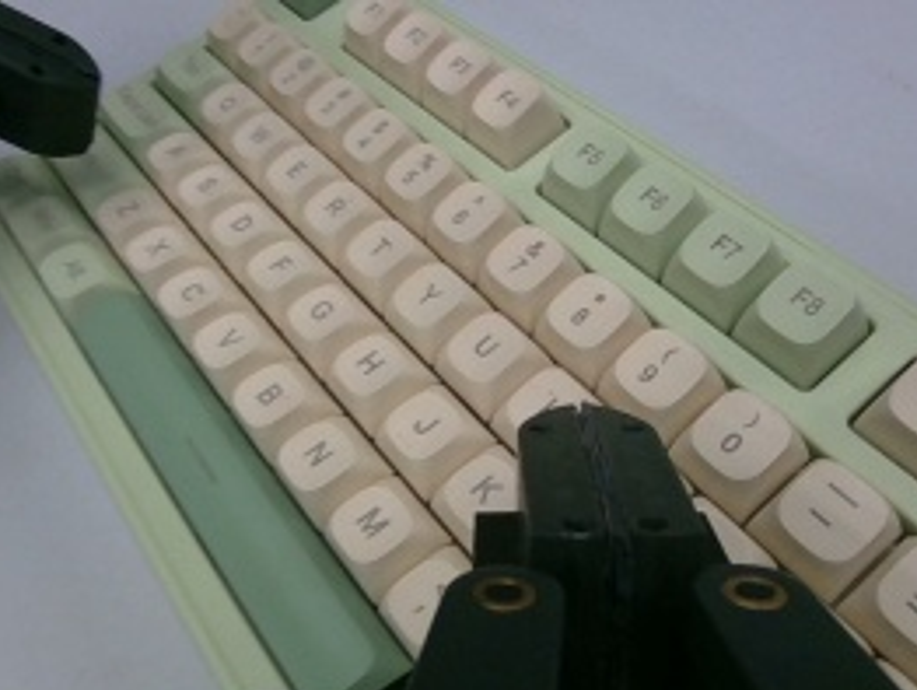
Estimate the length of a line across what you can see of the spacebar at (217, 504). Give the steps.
True size ≈ 1.7 cm
Edge pixels: (190, 523), (268, 469)
Apparent size = √((268 − 190)² + (523 − 469)²) = 95 px
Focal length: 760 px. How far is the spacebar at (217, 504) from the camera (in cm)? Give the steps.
Distance from the camera = focal length × true size / apparent size = 760 × 1.7 / 95 = 13.6 cm
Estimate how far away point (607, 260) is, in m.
0.158
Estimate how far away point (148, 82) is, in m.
0.225
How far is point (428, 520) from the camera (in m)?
0.138
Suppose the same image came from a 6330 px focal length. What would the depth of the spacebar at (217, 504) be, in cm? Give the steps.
Distance from the camera = focal length × true size / apparent size = 6330 × 1.7 / 95 = 113.3 cm
